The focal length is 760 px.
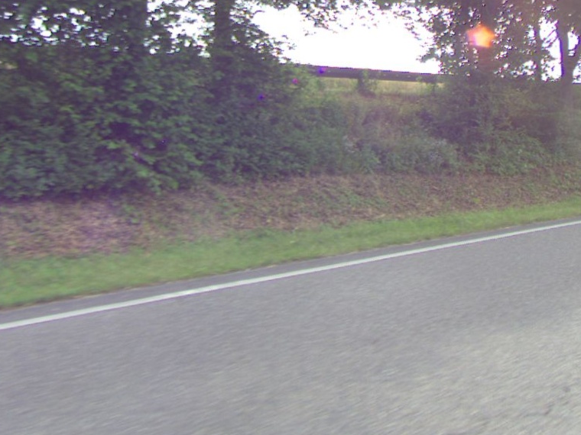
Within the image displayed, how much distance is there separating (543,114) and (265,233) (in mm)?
15489

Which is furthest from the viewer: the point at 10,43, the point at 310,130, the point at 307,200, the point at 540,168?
the point at 540,168

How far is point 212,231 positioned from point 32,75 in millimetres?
3639

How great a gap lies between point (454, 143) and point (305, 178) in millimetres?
6652

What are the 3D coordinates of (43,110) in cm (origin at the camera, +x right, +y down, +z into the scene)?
(-371, -153, 1101)

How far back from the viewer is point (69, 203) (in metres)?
10.8

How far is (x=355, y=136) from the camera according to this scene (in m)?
16.7

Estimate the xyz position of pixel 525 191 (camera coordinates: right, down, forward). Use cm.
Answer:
(584, -69, 2013)

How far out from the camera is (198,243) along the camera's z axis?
1040 centimetres

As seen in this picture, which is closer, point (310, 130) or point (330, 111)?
point (310, 130)

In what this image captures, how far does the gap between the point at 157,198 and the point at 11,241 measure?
3101mm

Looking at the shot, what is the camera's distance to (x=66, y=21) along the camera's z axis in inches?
442

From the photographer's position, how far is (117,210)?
1117 centimetres

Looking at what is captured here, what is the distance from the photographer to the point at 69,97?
11535 millimetres

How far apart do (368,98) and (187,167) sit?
24.9 ft

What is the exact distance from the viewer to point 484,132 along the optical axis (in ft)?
67.4

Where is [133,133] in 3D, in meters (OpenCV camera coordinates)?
(-2.57, -1.31, 12.17)

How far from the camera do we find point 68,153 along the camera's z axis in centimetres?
1093

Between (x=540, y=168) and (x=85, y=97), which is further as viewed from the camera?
(x=540, y=168)

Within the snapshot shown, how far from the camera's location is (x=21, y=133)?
10.8 meters

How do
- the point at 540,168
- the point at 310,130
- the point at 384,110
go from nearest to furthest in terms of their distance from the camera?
the point at 310,130, the point at 384,110, the point at 540,168

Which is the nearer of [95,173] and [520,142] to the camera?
[95,173]

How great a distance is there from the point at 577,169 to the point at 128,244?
1680cm
